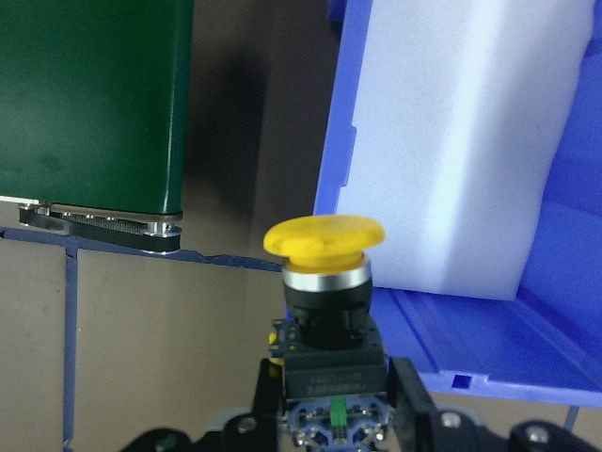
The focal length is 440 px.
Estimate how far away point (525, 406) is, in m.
0.422
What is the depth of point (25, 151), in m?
0.278
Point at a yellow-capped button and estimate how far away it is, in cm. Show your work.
Pixel: (321, 244)
Edges: (263, 243), (377, 243)
Apparent size = 377 - 263 = 114 px
True size ≈ 3.9 cm
Depth = focal length × true size / apparent size = 440 × 3.9 / 114 = 15.1 cm
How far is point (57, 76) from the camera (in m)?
0.269
